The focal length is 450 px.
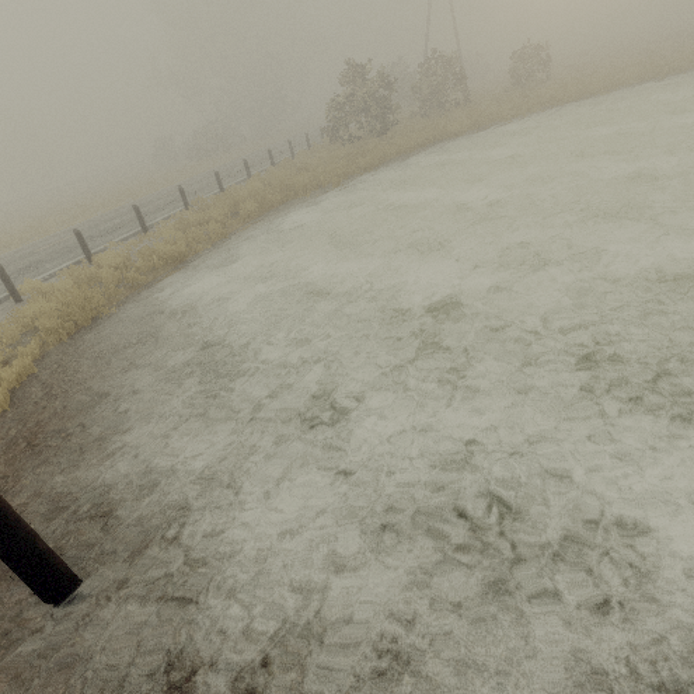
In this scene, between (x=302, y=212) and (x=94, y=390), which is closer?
(x=94, y=390)

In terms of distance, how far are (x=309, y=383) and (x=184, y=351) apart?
2568mm

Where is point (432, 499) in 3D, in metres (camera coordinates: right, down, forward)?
(0.69, 1.26, 3.76)

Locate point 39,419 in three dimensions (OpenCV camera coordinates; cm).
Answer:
(-427, 101, 584)

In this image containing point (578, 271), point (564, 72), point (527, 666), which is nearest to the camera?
point (527, 666)

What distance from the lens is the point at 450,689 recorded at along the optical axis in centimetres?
259

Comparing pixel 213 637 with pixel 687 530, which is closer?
pixel 213 637

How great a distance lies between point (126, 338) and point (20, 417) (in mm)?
2265

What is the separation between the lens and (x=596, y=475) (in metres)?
3.75

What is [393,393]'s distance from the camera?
513 centimetres

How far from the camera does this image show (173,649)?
2.95 meters

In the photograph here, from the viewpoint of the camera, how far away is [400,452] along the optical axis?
4.30m

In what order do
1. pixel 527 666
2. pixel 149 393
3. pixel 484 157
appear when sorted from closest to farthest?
pixel 527 666 → pixel 149 393 → pixel 484 157

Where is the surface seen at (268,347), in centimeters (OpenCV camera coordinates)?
(-119, 0, 660)

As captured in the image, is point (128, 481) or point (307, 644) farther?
point (128, 481)

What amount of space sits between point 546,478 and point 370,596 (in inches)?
68.0

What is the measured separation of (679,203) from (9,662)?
1108cm

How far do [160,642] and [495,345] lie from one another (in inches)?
179

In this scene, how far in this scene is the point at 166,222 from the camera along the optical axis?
15.9 meters

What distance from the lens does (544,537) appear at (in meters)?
3.34

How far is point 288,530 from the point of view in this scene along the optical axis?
3.69 meters

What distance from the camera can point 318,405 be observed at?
5131 millimetres
